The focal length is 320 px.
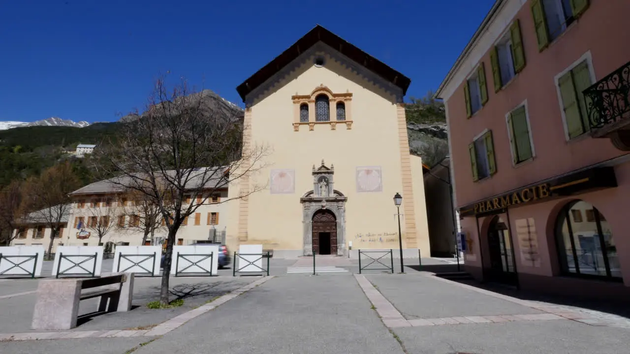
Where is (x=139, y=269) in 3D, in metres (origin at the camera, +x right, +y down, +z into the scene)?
(-7.46, 3.95, 13.66)

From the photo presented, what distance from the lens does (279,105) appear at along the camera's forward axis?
25906mm

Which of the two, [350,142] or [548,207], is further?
[350,142]

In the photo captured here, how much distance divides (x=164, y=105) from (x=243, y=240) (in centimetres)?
1596

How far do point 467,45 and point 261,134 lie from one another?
16.6 meters

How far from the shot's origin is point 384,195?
23.5 m

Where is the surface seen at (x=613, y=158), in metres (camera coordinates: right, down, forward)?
(5.91, -0.38, 6.36)

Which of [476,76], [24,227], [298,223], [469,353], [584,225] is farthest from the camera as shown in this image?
[24,227]

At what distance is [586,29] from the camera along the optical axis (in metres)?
7.13

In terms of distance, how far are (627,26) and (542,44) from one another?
2.33 m

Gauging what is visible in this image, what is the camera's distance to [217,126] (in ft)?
30.8

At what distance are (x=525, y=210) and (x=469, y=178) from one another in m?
3.71

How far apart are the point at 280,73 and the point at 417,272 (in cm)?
1930

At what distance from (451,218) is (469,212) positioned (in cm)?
1119

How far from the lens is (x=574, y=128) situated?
7383 mm

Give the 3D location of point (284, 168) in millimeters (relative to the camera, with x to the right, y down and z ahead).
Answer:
(-2307, -656, 24469)

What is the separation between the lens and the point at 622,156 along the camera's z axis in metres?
6.16

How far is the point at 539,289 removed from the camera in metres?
8.73

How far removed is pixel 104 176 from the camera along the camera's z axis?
9.22 metres

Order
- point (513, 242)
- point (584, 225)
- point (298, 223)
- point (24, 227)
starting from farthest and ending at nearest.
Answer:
point (24, 227), point (298, 223), point (513, 242), point (584, 225)

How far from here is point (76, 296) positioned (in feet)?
18.3

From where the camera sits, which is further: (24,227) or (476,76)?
(24,227)
